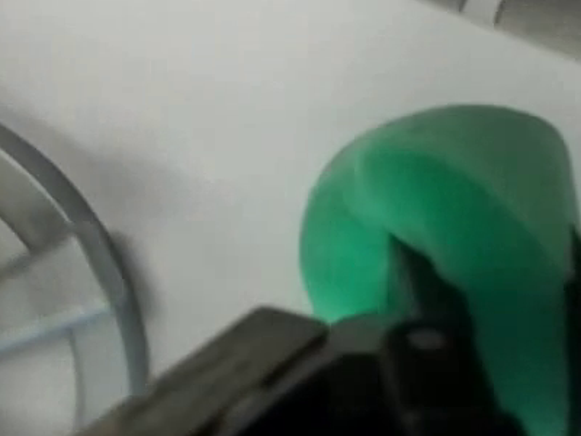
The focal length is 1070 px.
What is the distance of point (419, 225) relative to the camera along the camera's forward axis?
0.157 meters

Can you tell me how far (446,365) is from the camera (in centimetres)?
12.3

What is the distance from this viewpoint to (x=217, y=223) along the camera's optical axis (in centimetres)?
23.5

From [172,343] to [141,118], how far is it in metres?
0.052

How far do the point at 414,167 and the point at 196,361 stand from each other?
0.054m

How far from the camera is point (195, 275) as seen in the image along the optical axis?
0.784 feet

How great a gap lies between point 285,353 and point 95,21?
0.130 metres

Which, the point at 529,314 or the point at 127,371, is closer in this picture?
the point at 529,314

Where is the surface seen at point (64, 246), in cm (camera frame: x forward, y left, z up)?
(22.9, 4.8, -0.6)

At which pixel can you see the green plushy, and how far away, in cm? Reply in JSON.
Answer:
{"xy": [490, 173], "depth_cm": 15.8}

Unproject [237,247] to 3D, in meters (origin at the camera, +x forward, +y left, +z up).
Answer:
(0.236, 0.012, -0.007)

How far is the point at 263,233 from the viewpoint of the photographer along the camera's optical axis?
23.4cm

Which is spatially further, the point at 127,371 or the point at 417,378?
the point at 127,371

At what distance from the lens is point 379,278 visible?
0.167 meters

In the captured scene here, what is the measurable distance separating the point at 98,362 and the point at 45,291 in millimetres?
20

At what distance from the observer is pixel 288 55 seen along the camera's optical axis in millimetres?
226

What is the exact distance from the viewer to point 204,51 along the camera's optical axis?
0.228m

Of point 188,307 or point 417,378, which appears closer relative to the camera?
point 417,378
